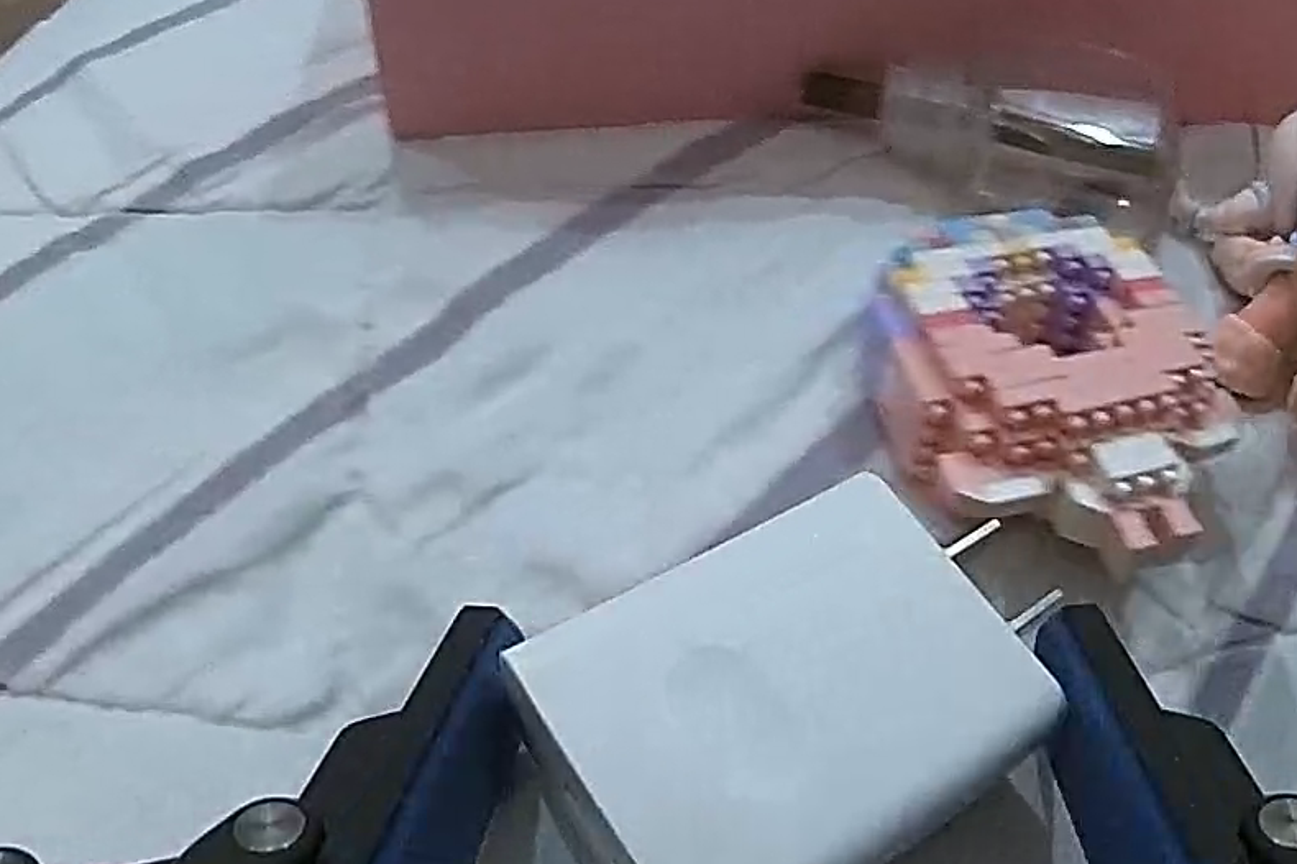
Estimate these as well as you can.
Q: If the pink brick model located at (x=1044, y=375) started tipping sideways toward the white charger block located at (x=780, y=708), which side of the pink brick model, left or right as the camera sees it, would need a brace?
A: Left.
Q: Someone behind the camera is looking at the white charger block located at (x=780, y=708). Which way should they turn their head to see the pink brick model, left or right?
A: Right.
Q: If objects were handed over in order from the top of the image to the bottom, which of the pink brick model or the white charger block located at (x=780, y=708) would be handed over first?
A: The pink brick model.
